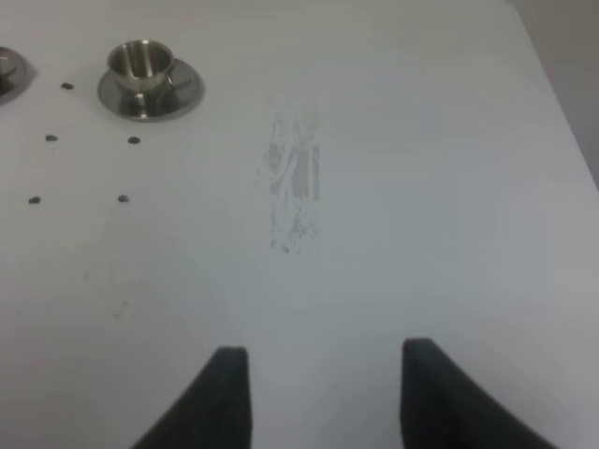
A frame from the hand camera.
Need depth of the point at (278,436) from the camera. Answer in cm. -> 34 cm
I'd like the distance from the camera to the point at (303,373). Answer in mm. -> 370 mm
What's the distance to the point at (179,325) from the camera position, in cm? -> 39 cm
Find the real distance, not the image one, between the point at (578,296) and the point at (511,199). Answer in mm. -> 99 mm
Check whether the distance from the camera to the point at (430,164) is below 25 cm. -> no
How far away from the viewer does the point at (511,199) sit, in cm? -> 48 cm
